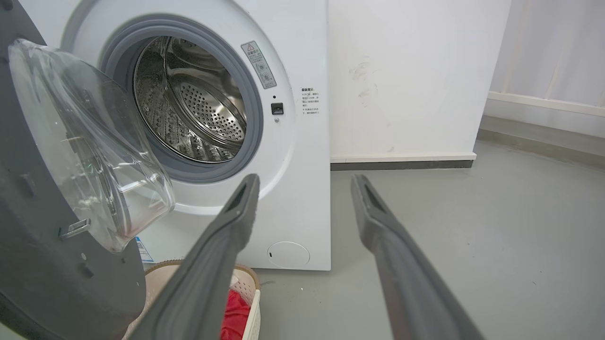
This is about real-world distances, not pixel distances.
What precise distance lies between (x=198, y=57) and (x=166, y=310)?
865 millimetres

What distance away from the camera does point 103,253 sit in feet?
0.74

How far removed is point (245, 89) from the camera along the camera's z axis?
1.415ft

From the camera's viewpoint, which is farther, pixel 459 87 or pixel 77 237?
pixel 459 87

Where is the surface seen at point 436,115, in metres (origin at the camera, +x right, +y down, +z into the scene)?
(0.584, -0.224, 0.985)

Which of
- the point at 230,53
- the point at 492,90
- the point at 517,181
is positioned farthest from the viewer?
the point at 492,90

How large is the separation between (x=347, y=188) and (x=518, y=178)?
746 millimetres

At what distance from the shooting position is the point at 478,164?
3.632 ft

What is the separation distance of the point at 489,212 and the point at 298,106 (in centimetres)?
84.8

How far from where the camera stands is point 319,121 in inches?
16.96

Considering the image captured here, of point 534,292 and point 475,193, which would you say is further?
point 475,193

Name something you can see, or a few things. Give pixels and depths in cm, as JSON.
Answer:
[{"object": "drum", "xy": [198, 104], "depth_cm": 84.7}]

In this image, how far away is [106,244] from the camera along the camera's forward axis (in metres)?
0.23

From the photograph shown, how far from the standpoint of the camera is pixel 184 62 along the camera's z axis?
2.580ft

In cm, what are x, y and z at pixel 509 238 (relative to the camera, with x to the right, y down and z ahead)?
(67.3, 22.8, 72.3)

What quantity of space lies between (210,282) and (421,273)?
59 mm

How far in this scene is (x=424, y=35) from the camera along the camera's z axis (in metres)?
0.85

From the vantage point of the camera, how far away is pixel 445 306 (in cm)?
5.5
